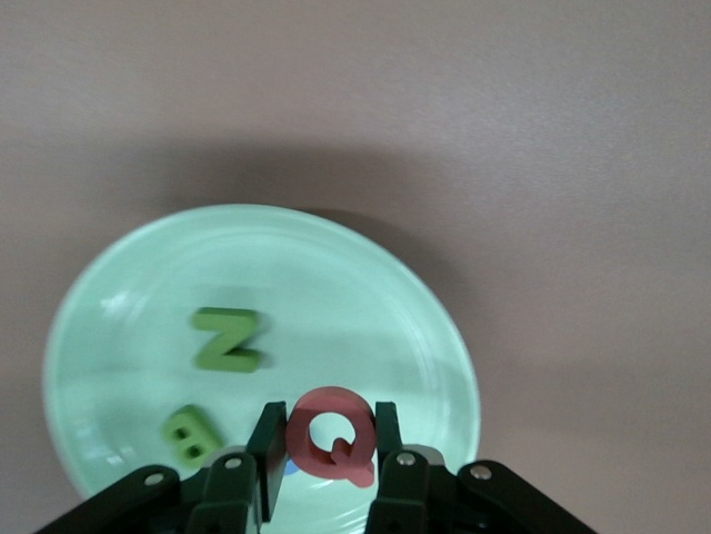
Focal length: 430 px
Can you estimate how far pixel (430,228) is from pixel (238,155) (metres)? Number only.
0.092

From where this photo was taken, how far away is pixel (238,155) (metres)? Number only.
0.192

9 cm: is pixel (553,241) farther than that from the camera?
yes

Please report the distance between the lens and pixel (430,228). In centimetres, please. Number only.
19.4

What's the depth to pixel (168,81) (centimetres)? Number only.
18.7

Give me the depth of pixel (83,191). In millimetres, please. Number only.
202

